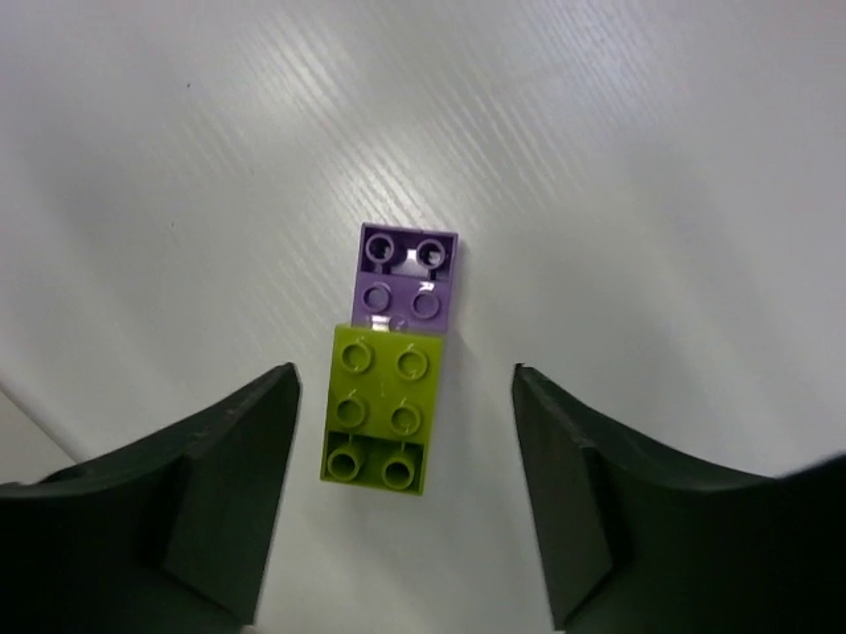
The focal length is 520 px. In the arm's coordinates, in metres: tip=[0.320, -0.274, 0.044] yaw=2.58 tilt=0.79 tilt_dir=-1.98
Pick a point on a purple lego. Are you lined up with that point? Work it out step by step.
Purple lego: pixel (406, 264)
Spot straight below the gripper: (407, 378)
Error right in the image ≈ -0.005 m
Error up in the image ≈ 0.034 m
Image right, in the arm's axes = (cos(yaw), sin(yaw)) = (cos(2.58), sin(2.58)) = (-0.846, 0.533)
Image up, in the arm's axes = (-sin(yaw), cos(yaw)) = (-0.533, -0.846)
Move = error right · image right + error up · image up = -0.005 · (-0.846, 0.533) + 0.034 · (-0.533, -0.846) = (-0.014, -0.031) m
Target = tip + move = (0.320, -0.274) + (-0.014, -0.031) = (0.306, -0.305) m
Length of the move = √((-0.014)² + (-0.031)²) = 0.034 m
Lined up (within 0.02 m)? 0.034 ≥ 0.02, so no
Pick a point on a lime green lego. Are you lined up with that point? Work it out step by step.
Lime green lego: pixel (384, 383)
Spot straight below the gripper: (407, 378)
Error right in the image ≈ -0.008 m
Error up in the image ≈ -0.001 m
Image right, in the arm's axes = (cos(yaw), sin(yaw)) = (cos(2.58), sin(2.58)) = (-0.846, 0.533)
Image up, in the arm's axes = (-sin(yaw), cos(yaw)) = (-0.533, -0.846)
Move = error right · image right + error up · image up = -0.008 · (-0.846, 0.533) + (-0.001) · (-0.533, -0.846) = (0.007, -0.003) m
Target = tip + move = (0.320, -0.274) + (0.007, -0.003) = (0.327, -0.277) m
Length of the move = √(0.007² + (-0.003)²) = 0.008 m
Lined up (within 0.02 m)? 0.008 < 0.02, so yes
